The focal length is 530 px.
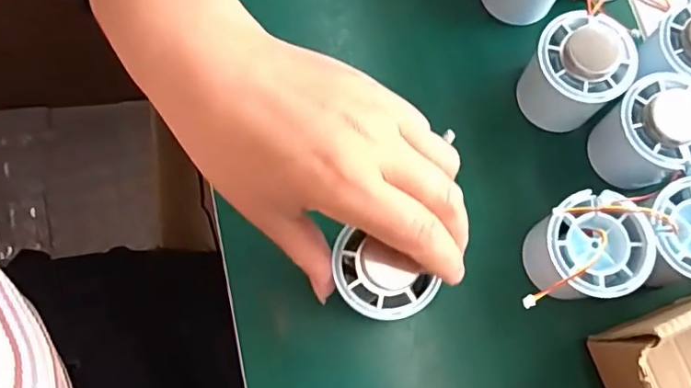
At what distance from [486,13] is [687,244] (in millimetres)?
195

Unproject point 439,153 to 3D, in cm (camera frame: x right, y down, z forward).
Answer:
(4.2, -1.8, 23.4)

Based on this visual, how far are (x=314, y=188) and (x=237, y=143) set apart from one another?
3.6 centimetres

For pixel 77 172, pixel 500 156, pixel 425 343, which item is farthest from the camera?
pixel 77 172

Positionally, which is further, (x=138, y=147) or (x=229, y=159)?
(x=138, y=147)

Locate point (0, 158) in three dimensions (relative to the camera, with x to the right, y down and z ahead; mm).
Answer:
(-646, -65, 1057)

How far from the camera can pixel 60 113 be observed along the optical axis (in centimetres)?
110.9

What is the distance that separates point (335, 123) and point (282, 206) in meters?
0.045

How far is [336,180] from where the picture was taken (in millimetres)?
210

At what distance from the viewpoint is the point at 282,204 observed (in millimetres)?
235

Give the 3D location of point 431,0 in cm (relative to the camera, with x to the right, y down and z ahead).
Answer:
(5.8, -13.1, 36.3)

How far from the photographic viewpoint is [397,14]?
1.182 feet

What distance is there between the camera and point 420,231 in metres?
0.217

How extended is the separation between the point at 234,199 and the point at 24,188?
96.4 centimetres

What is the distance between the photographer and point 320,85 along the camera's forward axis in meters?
0.224

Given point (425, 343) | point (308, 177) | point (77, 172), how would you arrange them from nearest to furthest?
point (308, 177), point (425, 343), point (77, 172)

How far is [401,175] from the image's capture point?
22.1 cm

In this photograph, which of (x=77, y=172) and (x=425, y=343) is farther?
(x=77, y=172)

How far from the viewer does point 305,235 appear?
9.95 inches

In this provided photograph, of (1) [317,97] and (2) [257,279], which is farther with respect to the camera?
(2) [257,279]

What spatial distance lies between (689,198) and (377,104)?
180 mm

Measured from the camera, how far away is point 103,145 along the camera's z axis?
1067 mm

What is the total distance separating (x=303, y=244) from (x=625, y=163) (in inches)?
7.88
